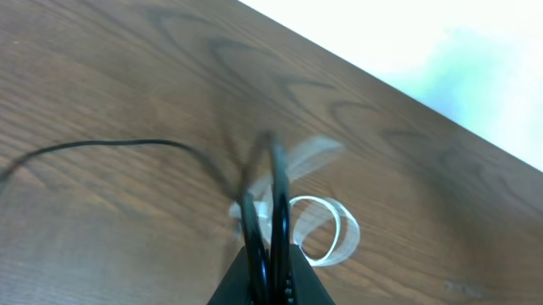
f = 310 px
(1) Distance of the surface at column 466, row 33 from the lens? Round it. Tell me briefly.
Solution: The camera is 44 centimeters from the surface at column 466, row 33.
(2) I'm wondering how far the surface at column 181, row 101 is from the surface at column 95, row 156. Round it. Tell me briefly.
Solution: I'd say 12 centimeters.
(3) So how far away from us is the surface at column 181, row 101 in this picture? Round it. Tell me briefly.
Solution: The depth is 39 centimeters.
